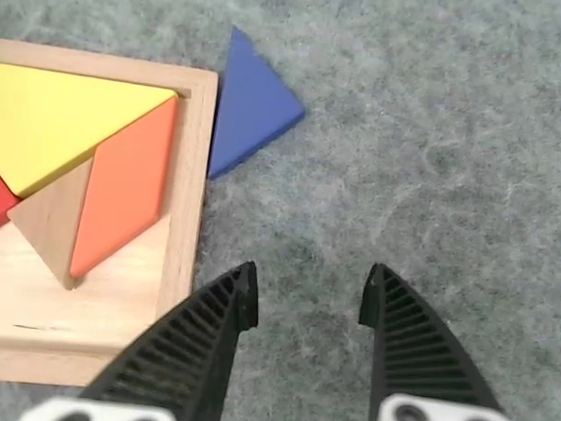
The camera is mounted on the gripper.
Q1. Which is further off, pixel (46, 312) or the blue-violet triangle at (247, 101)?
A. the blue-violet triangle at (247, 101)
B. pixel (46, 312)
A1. A

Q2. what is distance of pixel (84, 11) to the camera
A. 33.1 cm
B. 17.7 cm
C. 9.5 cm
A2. B

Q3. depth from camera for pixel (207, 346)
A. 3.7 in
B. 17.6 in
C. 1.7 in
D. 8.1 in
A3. A

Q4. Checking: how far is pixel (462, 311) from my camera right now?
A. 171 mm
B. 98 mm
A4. A

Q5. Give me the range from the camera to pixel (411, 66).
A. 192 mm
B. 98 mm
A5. A

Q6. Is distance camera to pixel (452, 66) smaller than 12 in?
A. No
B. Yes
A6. B

